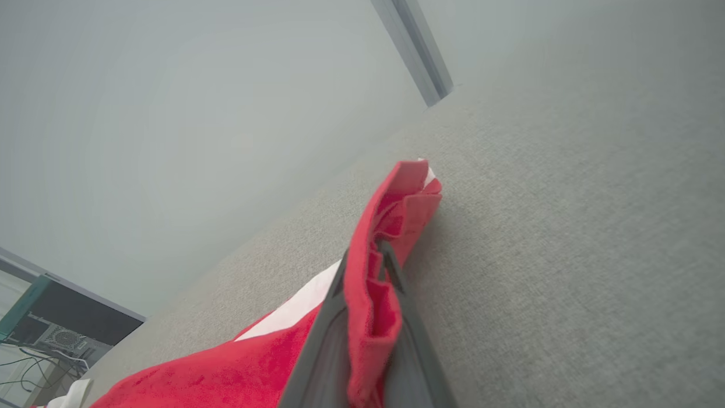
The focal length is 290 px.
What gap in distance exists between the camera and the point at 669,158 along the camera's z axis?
0.123m

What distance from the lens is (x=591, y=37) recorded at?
21.8 cm

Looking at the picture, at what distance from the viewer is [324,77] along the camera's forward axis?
56.5 cm

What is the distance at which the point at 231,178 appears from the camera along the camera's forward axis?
0.632 meters

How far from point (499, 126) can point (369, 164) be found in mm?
121

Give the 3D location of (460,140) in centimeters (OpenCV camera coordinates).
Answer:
(7.3, -4.8, 22.1)

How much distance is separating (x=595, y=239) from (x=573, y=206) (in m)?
0.021

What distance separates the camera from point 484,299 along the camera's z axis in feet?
0.417

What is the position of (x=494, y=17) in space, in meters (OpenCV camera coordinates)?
(0.248, -0.351, 0.558)

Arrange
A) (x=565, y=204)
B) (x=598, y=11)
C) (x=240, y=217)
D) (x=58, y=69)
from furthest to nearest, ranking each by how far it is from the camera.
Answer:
(x=240, y=217), (x=58, y=69), (x=598, y=11), (x=565, y=204)

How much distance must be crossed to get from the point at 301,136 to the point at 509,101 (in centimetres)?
46.5

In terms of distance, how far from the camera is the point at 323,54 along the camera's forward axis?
1.787ft

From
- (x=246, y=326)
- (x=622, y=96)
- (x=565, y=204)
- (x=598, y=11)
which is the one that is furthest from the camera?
(x=598, y=11)

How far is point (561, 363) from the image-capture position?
0.097 m

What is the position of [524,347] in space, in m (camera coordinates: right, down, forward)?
(0.063, 0.056, 0.107)

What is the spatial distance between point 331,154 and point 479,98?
0.433m

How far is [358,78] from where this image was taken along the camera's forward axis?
1.893 ft

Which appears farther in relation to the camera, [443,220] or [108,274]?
[108,274]

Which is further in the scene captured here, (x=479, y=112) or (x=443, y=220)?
(x=479, y=112)

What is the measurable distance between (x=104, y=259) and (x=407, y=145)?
2.627 ft

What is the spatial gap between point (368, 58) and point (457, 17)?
0.178 metres

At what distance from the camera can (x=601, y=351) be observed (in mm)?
93

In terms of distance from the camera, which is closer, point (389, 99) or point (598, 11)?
point (598, 11)
